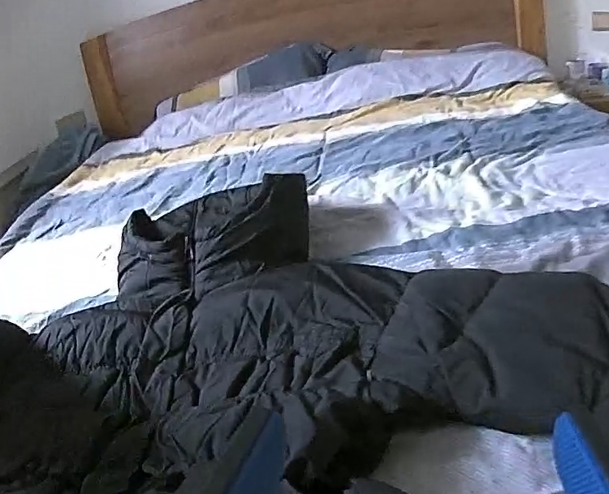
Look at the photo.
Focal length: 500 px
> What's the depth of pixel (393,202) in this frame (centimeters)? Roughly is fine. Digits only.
83
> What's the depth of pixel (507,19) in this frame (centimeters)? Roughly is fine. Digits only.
169
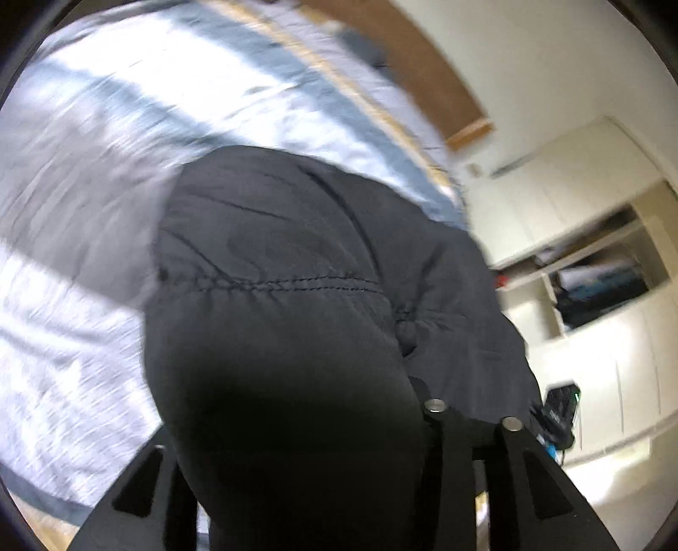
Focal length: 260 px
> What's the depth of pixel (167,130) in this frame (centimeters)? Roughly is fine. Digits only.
22
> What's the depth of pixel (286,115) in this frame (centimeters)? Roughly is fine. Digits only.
41
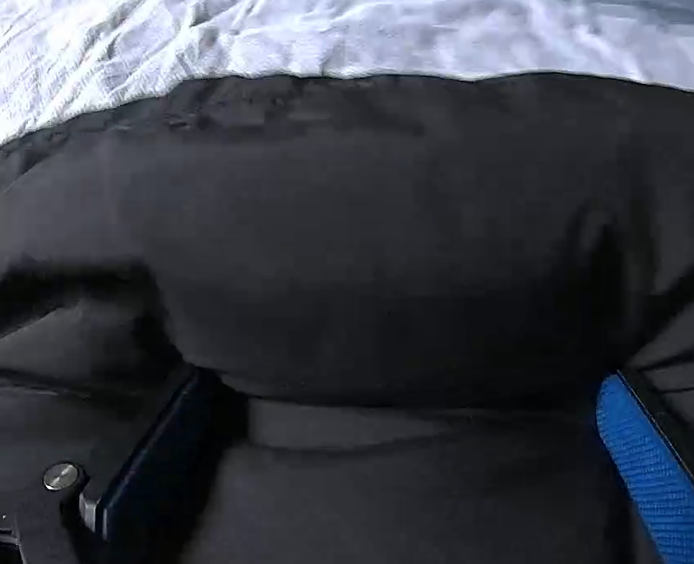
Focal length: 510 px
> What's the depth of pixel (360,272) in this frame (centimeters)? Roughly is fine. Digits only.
10
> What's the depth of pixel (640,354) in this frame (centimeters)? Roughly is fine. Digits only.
10
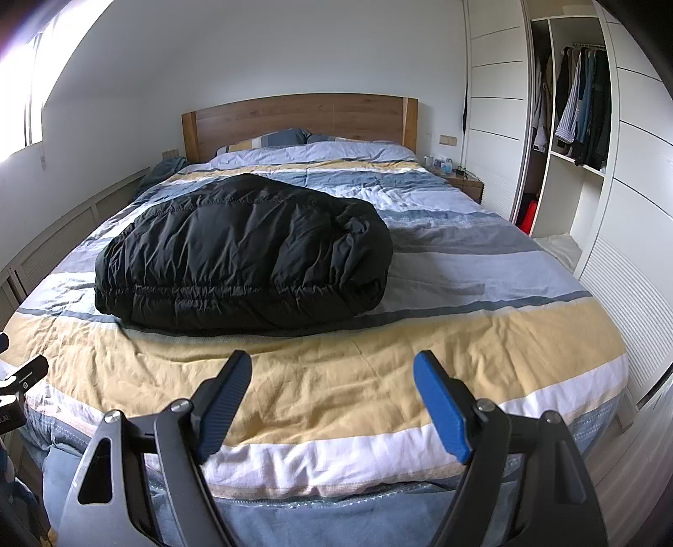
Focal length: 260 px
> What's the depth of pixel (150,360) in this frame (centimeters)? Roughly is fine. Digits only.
32
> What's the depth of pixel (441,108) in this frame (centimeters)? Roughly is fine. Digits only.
167
